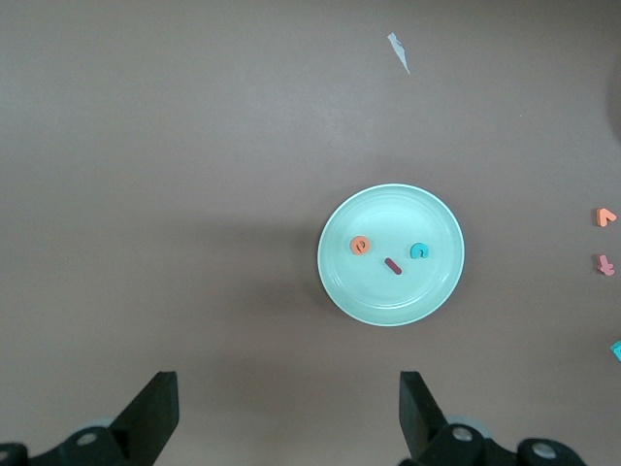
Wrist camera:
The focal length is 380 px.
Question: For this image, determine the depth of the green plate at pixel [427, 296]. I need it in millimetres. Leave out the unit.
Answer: 527

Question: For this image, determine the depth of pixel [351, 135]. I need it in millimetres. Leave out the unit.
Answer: 499

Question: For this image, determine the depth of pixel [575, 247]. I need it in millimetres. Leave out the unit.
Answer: 527

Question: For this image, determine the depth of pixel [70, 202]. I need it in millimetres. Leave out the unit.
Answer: 516

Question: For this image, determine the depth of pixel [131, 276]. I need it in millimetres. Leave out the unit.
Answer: 536

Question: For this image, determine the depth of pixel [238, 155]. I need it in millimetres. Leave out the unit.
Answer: 504

